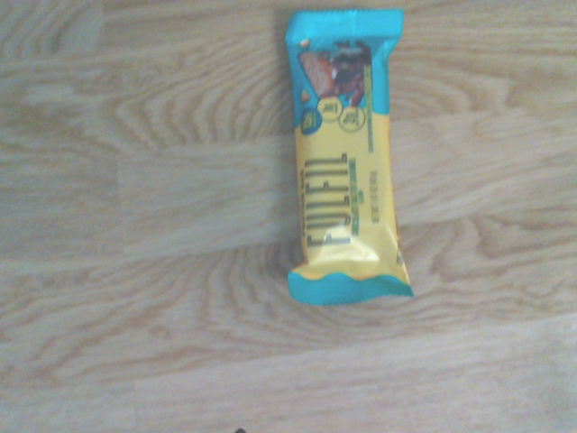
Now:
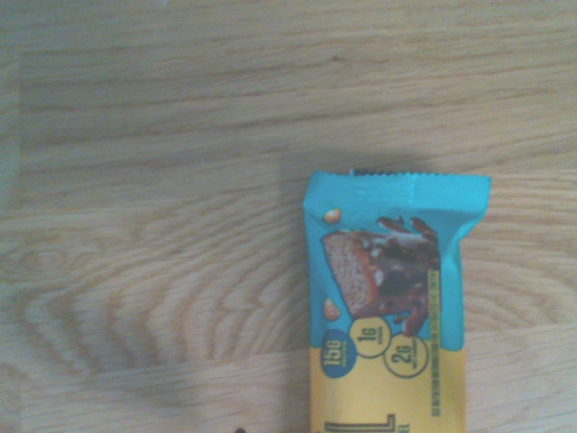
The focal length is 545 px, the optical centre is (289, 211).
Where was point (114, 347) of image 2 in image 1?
[172, 132]
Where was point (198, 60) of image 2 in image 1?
out of view
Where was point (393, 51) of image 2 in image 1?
out of view
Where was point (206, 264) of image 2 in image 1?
[226, 81]
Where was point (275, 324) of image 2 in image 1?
[272, 117]
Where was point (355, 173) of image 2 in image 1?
[318, 15]
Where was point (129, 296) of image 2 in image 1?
[178, 101]
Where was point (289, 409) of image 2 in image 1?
[283, 167]
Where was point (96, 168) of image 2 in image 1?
[151, 22]
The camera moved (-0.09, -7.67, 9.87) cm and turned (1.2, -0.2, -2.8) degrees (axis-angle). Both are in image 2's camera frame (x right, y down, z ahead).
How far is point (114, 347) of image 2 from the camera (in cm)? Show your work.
In image 1: (172, 132)
Lens distortion: small
Without the rotation = (172, 132) rotated by (-1.2, 0.2, 2.8) degrees = (178, 138)
Shift in y = 138 - 347 = -209 px
Pixels from centre = 138 - 211 = -73 px
Depth = (focal length * move down - pixels from centre * move ahead) / shift = (545 * (-7.67) - (-73) * 9.87) / (-209) = (-4180.15 - (-720.51)) / (-209) = -3459.64 / (-209) = 16.6 cm
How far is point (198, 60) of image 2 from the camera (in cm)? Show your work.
In image 1: out of view, so can't triangulate
Depth by eye ≈ 18.2 cm
